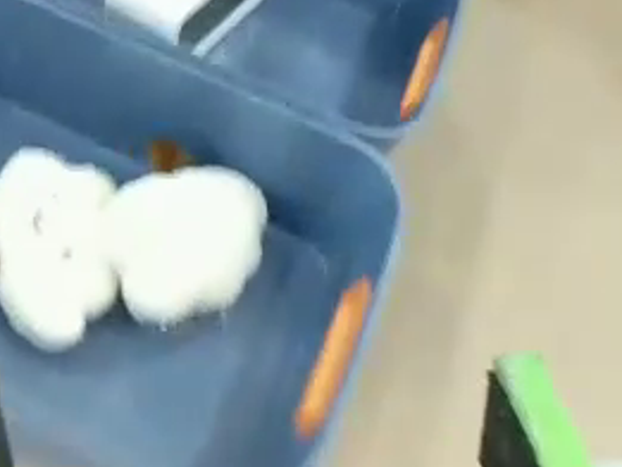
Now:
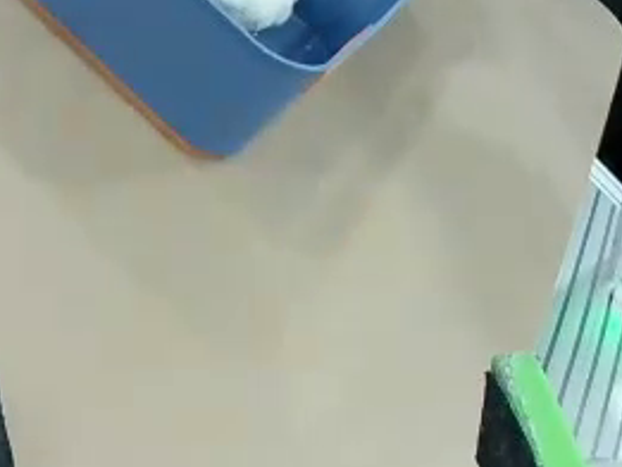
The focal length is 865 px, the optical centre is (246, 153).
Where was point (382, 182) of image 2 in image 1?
[438, 416]
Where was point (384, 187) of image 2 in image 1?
[442, 425]
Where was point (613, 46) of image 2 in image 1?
out of view
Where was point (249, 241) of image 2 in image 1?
out of view
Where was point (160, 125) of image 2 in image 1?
out of view
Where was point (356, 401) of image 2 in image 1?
out of view
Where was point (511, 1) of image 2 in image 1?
out of view
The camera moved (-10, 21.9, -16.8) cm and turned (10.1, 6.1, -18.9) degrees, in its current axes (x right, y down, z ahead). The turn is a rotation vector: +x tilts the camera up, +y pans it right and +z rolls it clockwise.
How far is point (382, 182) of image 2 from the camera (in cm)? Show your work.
In image 1: (438, 416)
Lens distortion: too large to triangulate
Depth by eye: about 59.1 cm
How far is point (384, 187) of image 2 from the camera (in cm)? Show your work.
In image 1: (442, 425)
Lens distortion: too large to triangulate
Depth by eye: about 58.6 cm
